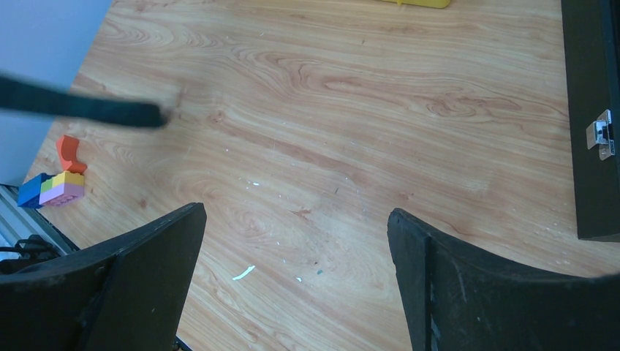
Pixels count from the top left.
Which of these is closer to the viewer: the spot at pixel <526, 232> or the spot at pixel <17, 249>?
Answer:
spot at pixel <526, 232>
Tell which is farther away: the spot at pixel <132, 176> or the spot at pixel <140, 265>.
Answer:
spot at pixel <132, 176>
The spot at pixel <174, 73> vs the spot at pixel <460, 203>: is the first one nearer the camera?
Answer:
No.
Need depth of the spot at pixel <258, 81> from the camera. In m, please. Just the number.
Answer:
0.428
